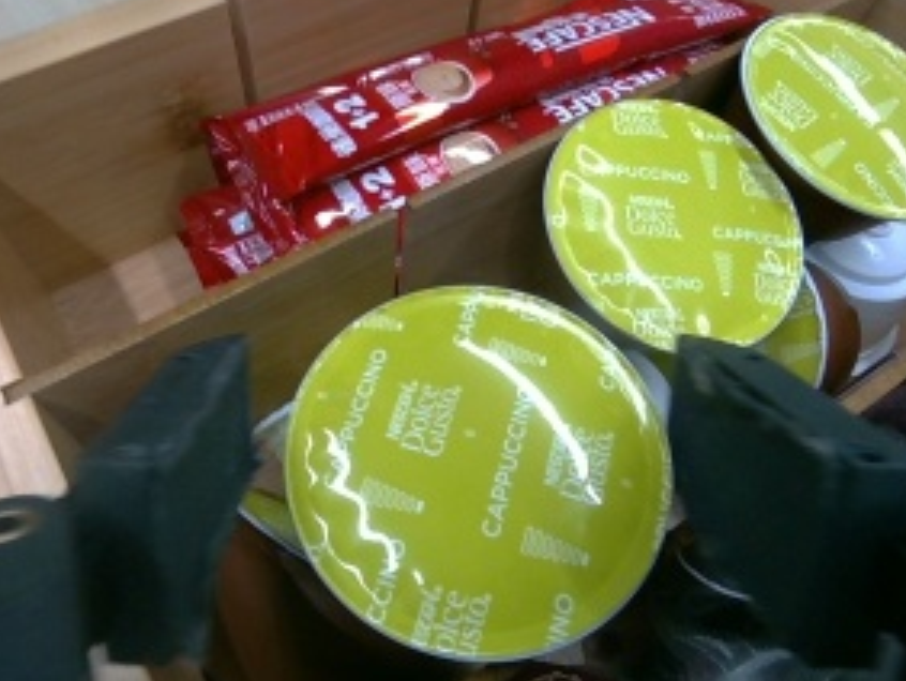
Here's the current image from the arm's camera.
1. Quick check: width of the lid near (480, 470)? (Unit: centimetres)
5.0 centimetres
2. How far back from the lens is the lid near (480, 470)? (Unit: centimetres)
9.3 centimetres
